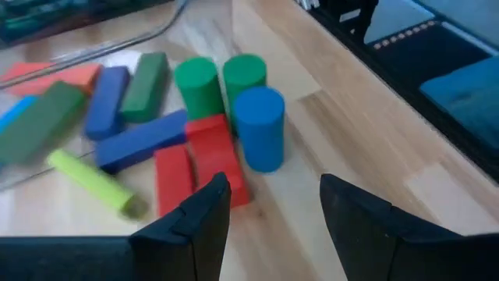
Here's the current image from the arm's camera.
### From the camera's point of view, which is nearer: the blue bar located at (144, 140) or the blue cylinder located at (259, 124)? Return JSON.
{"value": "blue cylinder"}

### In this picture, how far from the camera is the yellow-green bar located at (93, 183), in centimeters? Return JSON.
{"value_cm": 16.4}

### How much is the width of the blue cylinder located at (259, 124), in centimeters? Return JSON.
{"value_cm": 2.8}

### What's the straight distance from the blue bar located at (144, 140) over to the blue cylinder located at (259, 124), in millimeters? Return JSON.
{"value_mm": 101}

